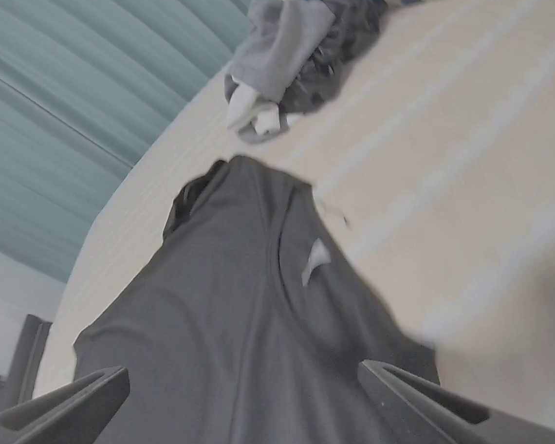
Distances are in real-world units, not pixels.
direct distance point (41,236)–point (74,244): 31.3 cm
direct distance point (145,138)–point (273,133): 144.0 cm
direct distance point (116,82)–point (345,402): 170.3 cm
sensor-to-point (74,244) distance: 176.0 cm
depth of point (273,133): 33.8 cm
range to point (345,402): 12.2 cm
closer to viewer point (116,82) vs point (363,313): point (363,313)
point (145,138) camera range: 143.8 cm
